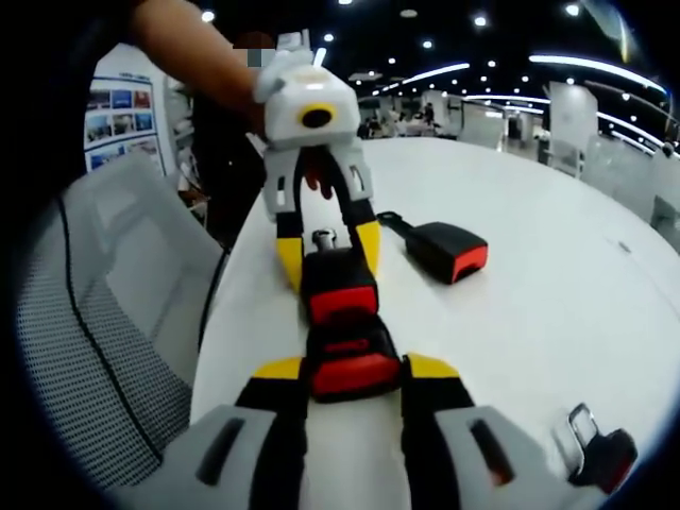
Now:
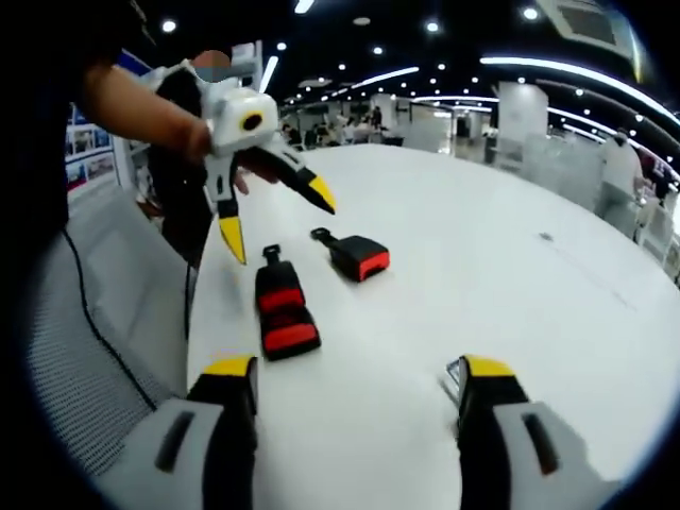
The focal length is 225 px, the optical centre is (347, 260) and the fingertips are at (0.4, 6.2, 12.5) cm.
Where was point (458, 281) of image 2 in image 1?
[559, 291]
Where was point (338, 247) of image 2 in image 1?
[420, 235]
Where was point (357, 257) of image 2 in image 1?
[450, 251]
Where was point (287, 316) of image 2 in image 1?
[351, 331]
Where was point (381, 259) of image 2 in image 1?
[479, 256]
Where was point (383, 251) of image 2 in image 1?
[481, 244]
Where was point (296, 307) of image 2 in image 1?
[366, 315]
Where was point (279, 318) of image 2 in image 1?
[340, 334]
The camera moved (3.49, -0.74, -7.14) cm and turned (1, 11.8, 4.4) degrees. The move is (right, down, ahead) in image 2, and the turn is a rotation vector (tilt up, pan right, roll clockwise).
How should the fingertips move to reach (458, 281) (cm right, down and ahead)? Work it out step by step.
Match in image 1: (559, 291)
Lens distortion: too large to triangulate
Estimated depth ≈ 25.3 cm
Right of the camera ≈ 13.7 cm
Down from the camera ≈ 2.5 cm
From the fingertips = (right, down, depth) − fingertips = (13.7, 2.5, 25.3) − (0.4, 6.2, 12.5) = (13.3, -3.7, 12.8) cm
If I closed now, would that point be between the fingertips? no
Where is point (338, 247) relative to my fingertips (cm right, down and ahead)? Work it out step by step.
Match in image 1: (420, 235)
Lens distortion: too large to triangulate
Estimated depth ≈ 28.6 cm
Right of the camera ≈ -1.1 cm
Down from the camera ≈ -1.8 cm
From the fingertips = (right, down, depth) − fingertips = (-1.1, -1.8, 28.6) − (0.4, 6.2, 12.5) = (-1.5, -8.0, 16.1) cm
If I closed now, would that point be between the fingertips? no
